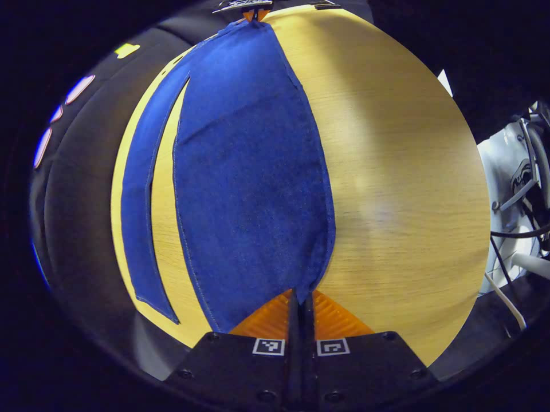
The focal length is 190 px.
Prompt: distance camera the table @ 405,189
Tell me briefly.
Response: The table @ 405,189 is at a depth of 11.4 cm.

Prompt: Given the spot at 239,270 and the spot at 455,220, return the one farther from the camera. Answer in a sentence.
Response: Between the spot at 455,220 and the spot at 239,270, the one that lies farther from the camera is the spot at 239,270.

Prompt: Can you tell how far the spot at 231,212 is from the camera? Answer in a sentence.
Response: From the look of it, the spot at 231,212 is 17.2 cm from the camera.

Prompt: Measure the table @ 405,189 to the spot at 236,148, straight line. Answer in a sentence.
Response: The table @ 405,189 and the spot at 236,148 sit about 15.9 cm from each other.

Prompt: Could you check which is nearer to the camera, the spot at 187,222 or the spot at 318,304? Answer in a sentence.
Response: Checking the spot at 187,222 against the spot at 318,304, the one with less depth is the spot at 318,304.

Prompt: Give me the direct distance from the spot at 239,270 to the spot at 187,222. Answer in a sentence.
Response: In the real scene, the spot at 239,270 and the spot at 187,222 are separated by 9.2 cm, point to point.

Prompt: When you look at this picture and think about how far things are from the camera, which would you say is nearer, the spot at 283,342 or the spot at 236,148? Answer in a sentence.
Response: From the camera's viewpoint, the closer of the spot at 283,342 and the spot at 236,148 is the spot at 283,342.

